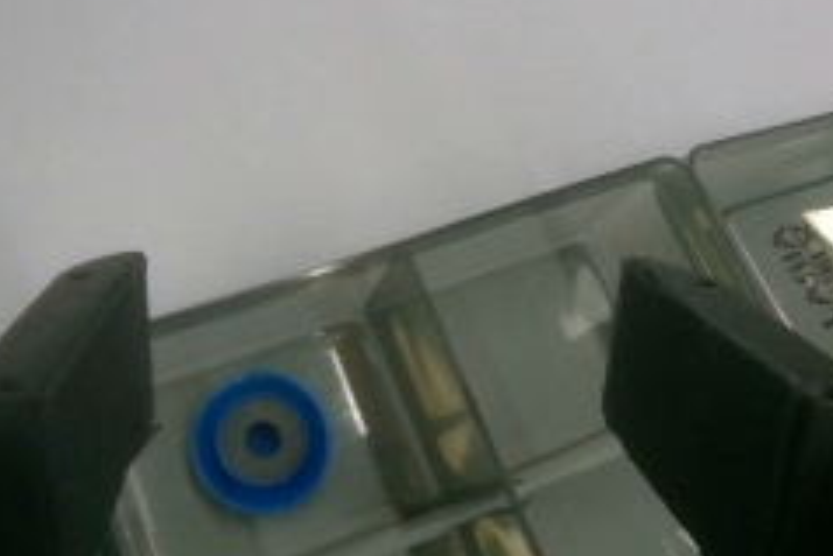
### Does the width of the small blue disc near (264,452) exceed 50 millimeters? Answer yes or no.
No

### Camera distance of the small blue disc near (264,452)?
161 millimeters

